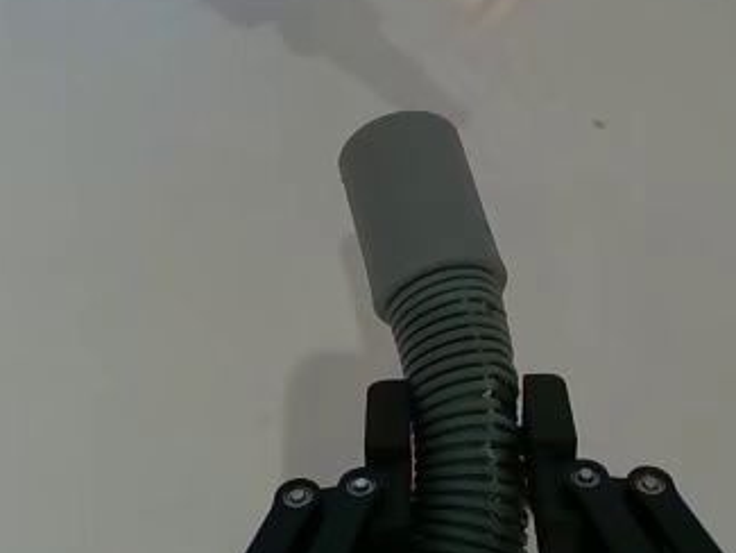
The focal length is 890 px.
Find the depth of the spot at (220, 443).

Roughly 291 millimetres

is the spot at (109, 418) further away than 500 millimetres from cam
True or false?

False

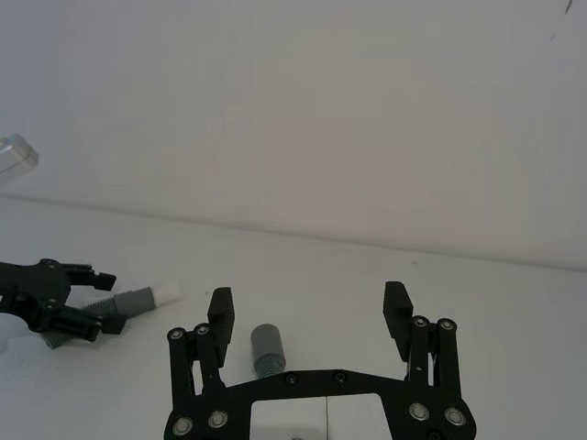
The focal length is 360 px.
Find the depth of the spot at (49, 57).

Roughly 512 millimetres

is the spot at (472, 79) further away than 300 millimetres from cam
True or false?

True

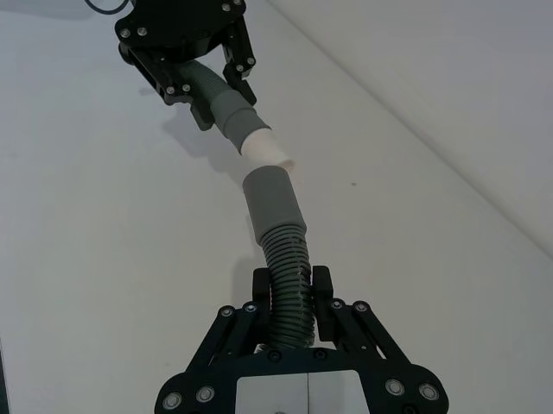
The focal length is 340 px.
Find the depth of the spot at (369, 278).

Roughly 294 millimetres

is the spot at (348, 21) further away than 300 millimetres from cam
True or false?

True

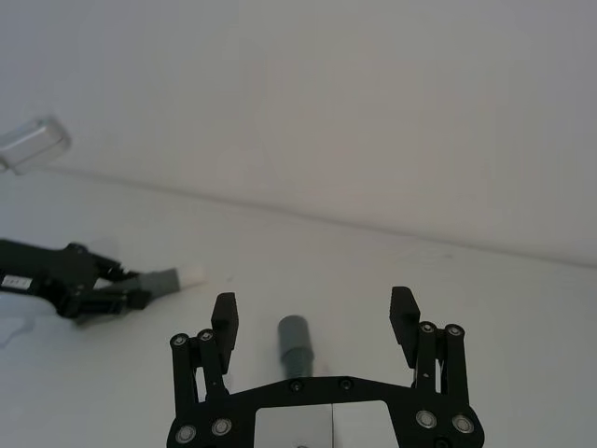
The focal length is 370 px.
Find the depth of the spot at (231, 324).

Roughly 154 millimetres

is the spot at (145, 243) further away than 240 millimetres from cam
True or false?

True

